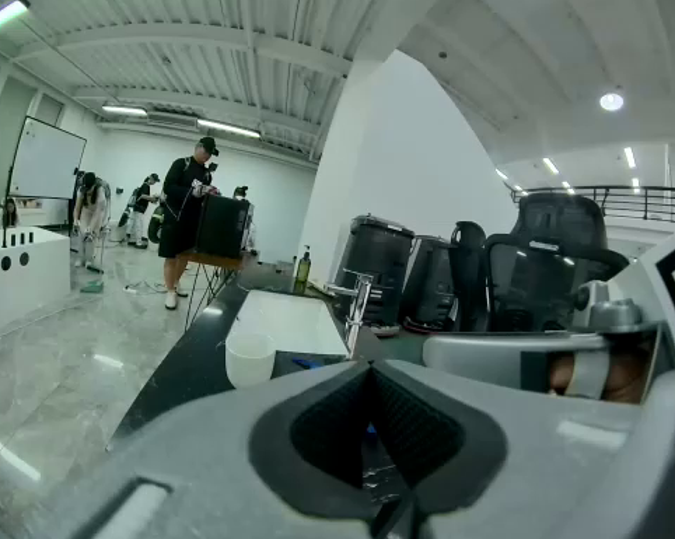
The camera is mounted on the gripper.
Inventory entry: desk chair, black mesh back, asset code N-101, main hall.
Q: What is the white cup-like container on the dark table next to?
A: It is next to a flat white rectangular surface on the table.
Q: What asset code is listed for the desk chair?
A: N-101
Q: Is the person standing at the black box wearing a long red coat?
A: No, that person is wearing dark clothes with shorts.
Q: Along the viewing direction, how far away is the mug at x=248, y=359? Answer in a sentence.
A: The distance from the camera to the mug at x=248, y=359 comes out to 1.0 ft.
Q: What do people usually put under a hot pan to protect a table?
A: A trivet
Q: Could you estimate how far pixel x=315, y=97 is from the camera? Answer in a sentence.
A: The distance between the lens and pixel x=315, y=97 is 8.1 ft.
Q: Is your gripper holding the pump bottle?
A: No, the pump bottle is standing farther back, away from the gripper.
